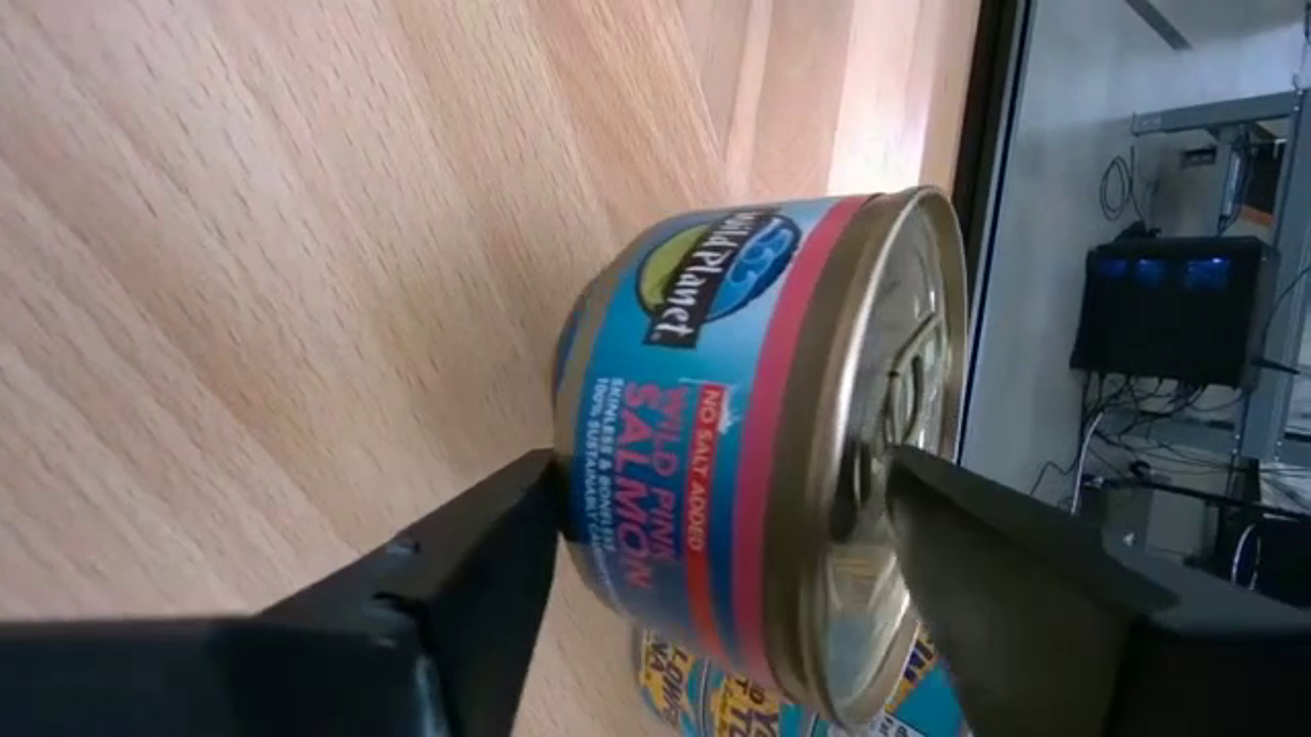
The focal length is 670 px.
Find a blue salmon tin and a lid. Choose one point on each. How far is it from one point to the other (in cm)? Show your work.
Blue salmon tin: pixel (740, 410), depth: about 8.9 cm
Lid: pixel (902, 369), depth: about 10.9 cm
Difference across the image: about 2.9 cm
Depth difference = 10.9 - 8.9 = 2.0 cm
Distance = sqrt(difference across the image^2 + depth difference^2) = sqrt(2.9^2 + 2.0^2) = 3.5 cm
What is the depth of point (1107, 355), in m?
2.412
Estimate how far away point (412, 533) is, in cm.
7.5
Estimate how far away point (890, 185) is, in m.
0.319
